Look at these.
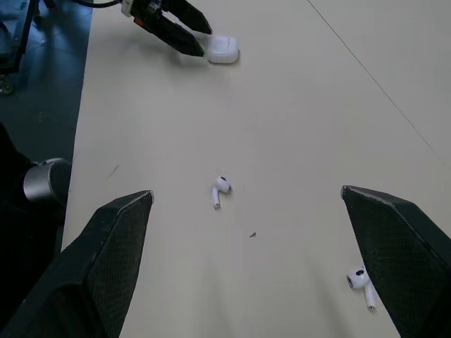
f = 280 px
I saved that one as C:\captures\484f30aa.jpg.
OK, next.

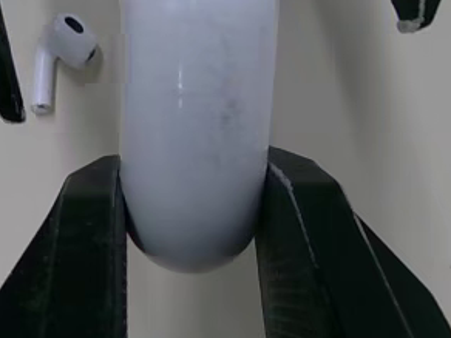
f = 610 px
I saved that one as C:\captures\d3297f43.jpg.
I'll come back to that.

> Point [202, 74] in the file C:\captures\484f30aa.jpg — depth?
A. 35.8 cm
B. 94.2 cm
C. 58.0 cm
A
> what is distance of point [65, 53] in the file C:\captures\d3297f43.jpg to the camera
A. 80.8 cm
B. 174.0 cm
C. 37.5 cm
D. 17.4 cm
D
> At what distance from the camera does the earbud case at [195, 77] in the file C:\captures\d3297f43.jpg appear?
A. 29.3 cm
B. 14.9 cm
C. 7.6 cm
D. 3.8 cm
C
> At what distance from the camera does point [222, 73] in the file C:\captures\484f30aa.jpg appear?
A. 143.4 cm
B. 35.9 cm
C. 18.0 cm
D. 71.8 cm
B
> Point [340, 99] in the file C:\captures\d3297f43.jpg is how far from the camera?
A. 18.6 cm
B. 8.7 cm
A
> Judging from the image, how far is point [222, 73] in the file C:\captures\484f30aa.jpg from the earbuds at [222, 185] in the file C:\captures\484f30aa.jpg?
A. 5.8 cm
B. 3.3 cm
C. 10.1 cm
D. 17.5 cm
D
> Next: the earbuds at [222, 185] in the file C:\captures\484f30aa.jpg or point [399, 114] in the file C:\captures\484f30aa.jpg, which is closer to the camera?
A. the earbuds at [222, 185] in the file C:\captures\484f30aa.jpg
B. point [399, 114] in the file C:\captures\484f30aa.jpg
A
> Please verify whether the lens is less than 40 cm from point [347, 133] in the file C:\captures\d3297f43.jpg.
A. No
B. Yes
B
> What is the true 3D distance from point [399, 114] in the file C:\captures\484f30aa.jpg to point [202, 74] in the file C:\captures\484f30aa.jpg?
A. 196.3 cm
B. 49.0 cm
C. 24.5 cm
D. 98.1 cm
C
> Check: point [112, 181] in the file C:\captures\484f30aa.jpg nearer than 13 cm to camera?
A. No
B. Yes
A
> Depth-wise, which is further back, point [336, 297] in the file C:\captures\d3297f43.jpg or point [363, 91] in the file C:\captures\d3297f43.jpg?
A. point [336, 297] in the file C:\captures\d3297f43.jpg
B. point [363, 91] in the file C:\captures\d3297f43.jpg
B
